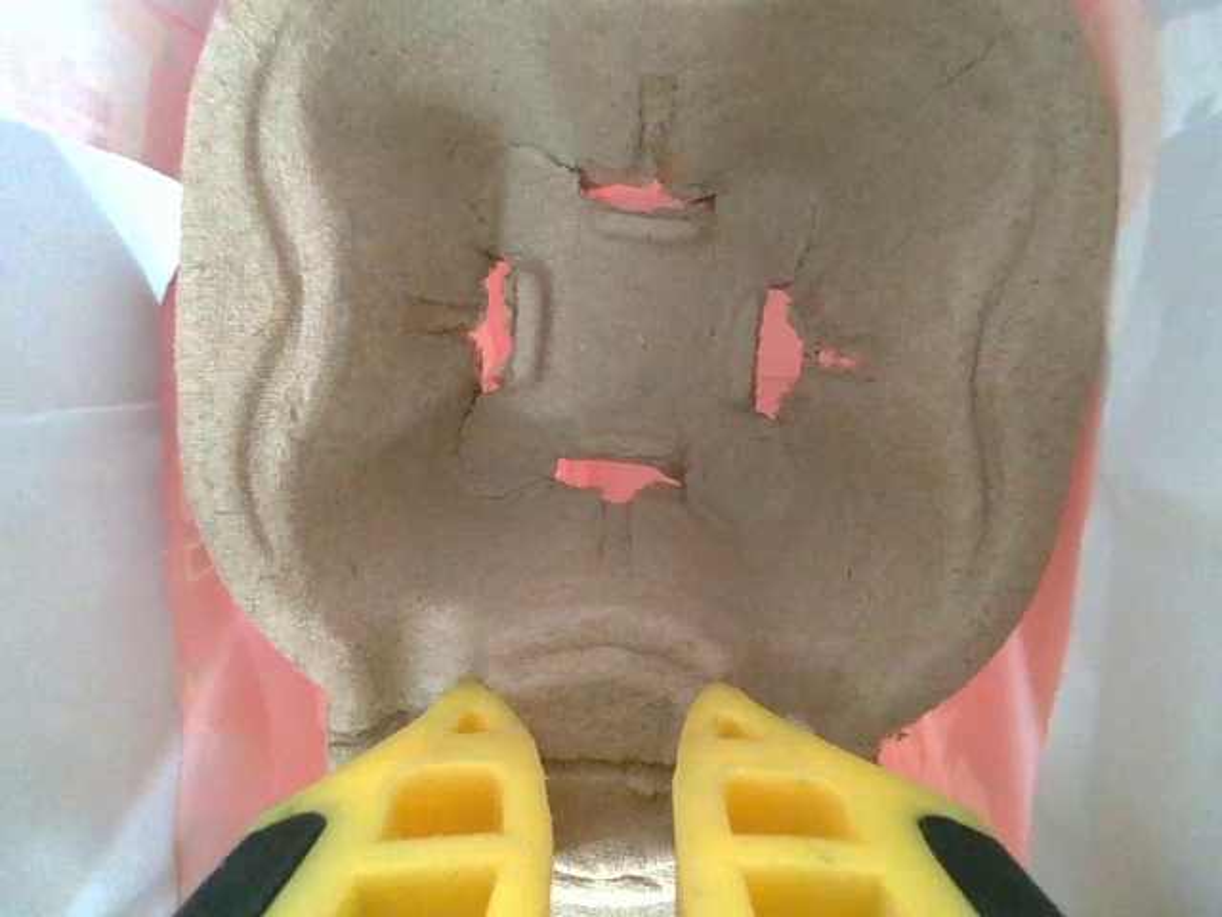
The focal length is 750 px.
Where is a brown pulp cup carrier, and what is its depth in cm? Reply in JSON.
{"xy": [650, 383], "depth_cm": 11.2}
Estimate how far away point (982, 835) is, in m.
0.061
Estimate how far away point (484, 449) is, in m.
0.113
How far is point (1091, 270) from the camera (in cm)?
8.4
